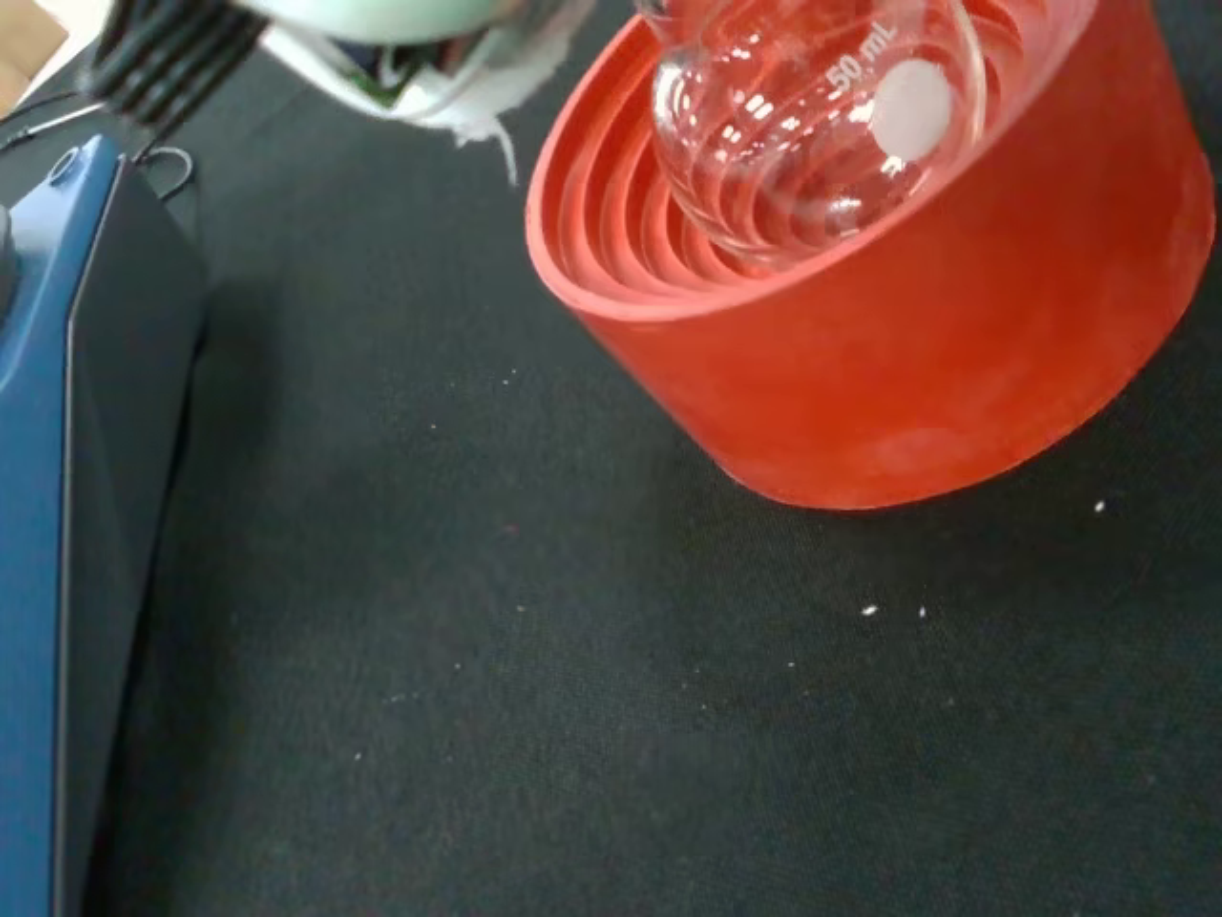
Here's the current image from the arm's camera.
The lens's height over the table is 13.8 cm.
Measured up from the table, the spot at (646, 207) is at 3.5 cm.
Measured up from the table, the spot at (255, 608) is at 0.0 cm.
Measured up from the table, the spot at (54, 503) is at 3.8 cm.
